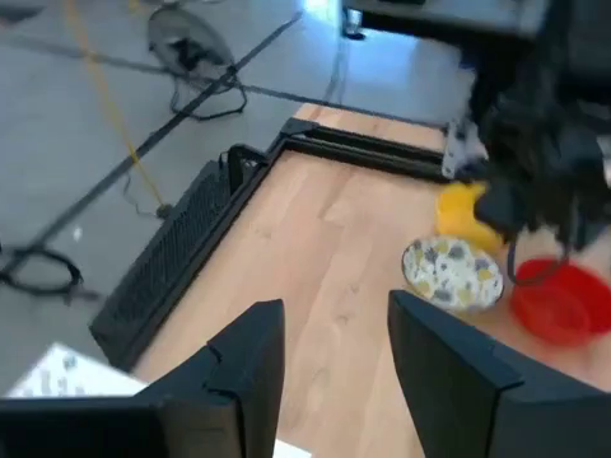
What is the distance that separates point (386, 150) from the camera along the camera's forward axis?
0.78 m

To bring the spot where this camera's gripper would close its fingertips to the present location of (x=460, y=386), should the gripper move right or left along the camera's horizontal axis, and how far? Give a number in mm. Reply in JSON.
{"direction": "right", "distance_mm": 19}

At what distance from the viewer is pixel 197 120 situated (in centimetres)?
251.2

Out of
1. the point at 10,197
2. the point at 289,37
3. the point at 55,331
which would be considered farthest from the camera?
the point at 289,37

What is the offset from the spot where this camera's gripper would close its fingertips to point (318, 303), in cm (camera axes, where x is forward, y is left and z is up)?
(41.9, -1.0, -7.5)

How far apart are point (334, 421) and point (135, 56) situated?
3416 millimetres

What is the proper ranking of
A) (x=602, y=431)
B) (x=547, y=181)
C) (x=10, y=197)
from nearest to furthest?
(x=602, y=431)
(x=547, y=181)
(x=10, y=197)

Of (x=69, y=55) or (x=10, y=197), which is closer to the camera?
(x=10, y=197)

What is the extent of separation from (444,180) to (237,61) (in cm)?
274.0

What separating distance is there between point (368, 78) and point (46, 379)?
2.95 metres

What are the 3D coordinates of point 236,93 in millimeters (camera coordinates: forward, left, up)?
(2771, 469, 913)

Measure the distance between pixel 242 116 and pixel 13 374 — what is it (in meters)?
1.81

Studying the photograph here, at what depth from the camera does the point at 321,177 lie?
0.72 m

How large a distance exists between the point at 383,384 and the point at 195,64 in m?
2.66

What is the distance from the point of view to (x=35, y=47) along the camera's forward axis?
3.23 metres

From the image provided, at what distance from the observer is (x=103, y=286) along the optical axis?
1.58 m

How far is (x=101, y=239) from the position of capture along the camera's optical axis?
69.29 inches

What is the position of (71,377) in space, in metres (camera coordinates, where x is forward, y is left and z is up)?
(0.306, 0.178, -0.113)

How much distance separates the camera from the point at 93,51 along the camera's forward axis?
320.3cm

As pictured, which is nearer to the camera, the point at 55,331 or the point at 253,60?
the point at 55,331

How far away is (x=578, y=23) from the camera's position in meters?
0.39

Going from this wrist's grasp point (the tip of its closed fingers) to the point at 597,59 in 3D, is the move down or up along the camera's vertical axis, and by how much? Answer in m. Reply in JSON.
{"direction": "up", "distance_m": 0.175}

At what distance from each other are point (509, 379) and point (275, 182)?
65.8 centimetres

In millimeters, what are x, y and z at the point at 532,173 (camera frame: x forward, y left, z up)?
(428, -234, 57)

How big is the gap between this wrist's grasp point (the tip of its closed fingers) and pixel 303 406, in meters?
0.36

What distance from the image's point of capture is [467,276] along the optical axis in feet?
1.77

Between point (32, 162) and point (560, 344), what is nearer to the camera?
point (560, 344)
